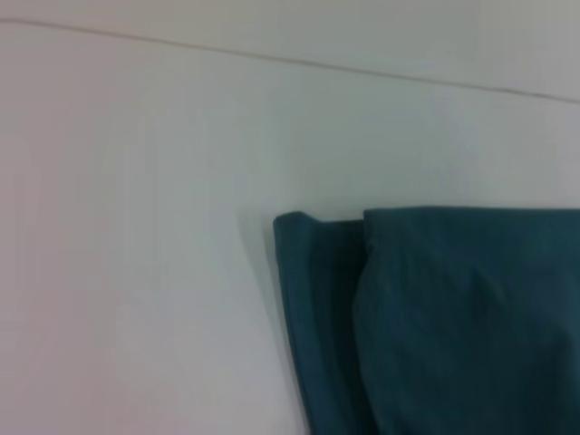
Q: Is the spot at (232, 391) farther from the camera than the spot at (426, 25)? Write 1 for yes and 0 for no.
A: 0
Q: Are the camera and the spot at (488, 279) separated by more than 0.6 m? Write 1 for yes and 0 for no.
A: 0
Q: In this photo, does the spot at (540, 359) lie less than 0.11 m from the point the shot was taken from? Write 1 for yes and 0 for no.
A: 0
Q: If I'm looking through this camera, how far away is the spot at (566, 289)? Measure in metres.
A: 0.281
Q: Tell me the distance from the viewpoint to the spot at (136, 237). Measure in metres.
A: 0.225
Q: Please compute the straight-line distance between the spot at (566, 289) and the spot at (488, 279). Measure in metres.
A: 0.047
